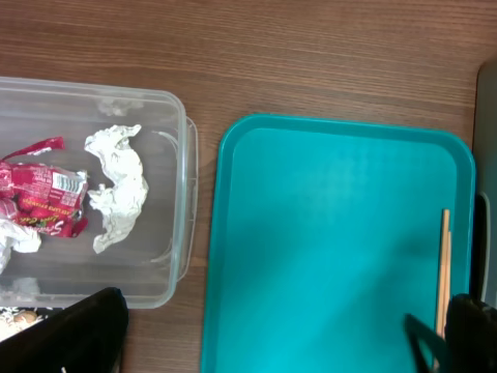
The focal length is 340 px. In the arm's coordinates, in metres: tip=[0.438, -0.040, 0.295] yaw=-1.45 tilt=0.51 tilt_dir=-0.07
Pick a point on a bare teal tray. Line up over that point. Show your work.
Bare teal tray: at (335, 190)
Going straight down, the gripper lands at: (260, 228)
Gap right in the picture ≈ 0.089 m
Gap up in the picture ≈ 0.045 m
Picture right, in the arm's axes = (cos(yaw), sin(yaw)) = (cos(-1.45), sin(-1.45)) = (0.121, -0.993)
Picture up, in the arm's axes = (-sin(yaw), cos(yaw)) = (0.993, 0.121)
Move = gap right × picture right + gap up × picture up = 0.089 × (0.121, -0.993) + 0.045 × (0.993, 0.121) = (0.055, -0.083) m
New position = tip + move = (0.438, -0.040) + (0.055, -0.083) = (0.493, -0.123) m
Length of the move = √(0.055² + (-0.083)²) = 0.100 m
Lined up already (within 0.02 m)? 0.100 ≥ 0.02, so no
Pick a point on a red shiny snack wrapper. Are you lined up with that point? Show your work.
Red shiny snack wrapper: at (34, 192)
Going straight down, the gripper lands at: (260, 228)
Gap right in the picture ≈ -0.236 m
Gap up in the picture ≈ 0.038 m
Picture right, in the arm's axes = (cos(yaw), sin(yaw)) = (cos(-1.45), sin(-1.45)) = (0.121, -0.993)
Picture up, in the arm's axes = (-sin(yaw), cos(yaw)) = (0.993, 0.121)
Move = gap right × picture right + gap up × picture up = -0.236 × (0.121, -0.993) + 0.038 × (0.993, 0.121) = (0.009, 0.239) m
New position = tip + move = (0.438, -0.040) + (0.009, 0.239) = (0.447, 0.199) m
Length of the move = √(0.009² + 0.239²) = 0.239 m
Lined up (within 0.02 m)? 0.239 ≥ 0.02, so no
